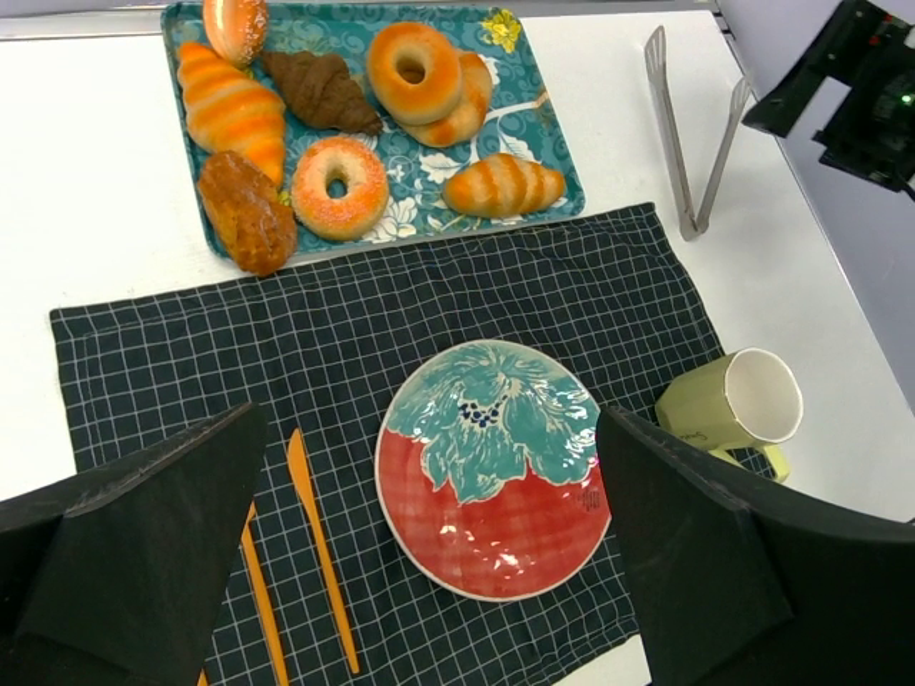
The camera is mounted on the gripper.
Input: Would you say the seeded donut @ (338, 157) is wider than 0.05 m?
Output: yes
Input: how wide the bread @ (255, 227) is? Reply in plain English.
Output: Around 0.061 m, I'd say.
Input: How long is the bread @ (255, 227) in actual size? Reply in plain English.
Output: About 0.102 m, I think.
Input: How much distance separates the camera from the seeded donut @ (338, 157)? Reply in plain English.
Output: Its depth is about 0.491 m.
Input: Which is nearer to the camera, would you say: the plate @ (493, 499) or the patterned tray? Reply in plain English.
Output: The plate is nearer the lens.
